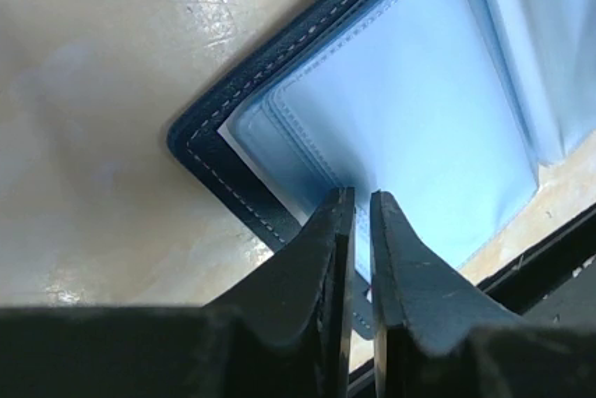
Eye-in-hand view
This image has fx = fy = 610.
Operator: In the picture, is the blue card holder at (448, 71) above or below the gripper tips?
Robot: above
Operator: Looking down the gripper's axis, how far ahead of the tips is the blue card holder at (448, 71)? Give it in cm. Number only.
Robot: 2.3
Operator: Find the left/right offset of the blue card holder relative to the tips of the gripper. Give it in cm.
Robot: right: 2.2
